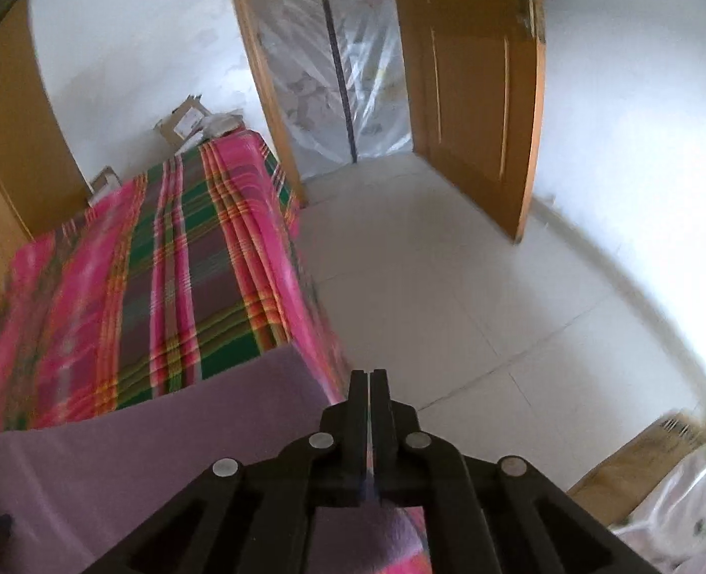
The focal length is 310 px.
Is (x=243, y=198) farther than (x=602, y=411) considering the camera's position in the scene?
No

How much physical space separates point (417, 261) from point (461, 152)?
1.983ft

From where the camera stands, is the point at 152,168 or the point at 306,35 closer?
the point at 152,168

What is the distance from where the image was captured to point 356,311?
1082 millimetres

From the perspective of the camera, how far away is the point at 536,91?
0.688m

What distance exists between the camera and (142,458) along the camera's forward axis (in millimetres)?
117

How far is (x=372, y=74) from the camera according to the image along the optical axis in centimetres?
146.8

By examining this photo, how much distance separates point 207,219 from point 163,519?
293 mm

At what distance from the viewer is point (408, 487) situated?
0.062 meters

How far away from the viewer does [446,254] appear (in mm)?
1185

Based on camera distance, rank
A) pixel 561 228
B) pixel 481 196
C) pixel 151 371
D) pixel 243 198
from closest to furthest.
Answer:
pixel 151 371 < pixel 243 198 < pixel 561 228 < pixel 481 196

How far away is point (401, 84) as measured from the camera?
1554 mm

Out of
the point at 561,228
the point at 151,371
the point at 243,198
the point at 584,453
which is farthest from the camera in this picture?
the point at 561,228

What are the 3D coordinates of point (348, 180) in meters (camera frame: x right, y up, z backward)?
(-0.027, 0.614, -1.718)

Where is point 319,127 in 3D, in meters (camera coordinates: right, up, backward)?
(-0.200, 0.913, -1.599)

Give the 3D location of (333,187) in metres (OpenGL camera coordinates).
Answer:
(-0.111, 0.562, -1.691)

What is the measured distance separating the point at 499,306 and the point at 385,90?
1398mm

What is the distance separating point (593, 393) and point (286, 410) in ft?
3.243

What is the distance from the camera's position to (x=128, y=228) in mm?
338

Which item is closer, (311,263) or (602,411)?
(602,411)

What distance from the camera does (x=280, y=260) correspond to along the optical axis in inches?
9.76

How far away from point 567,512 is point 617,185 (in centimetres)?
118.8

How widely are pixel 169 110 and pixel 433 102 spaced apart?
1.269m
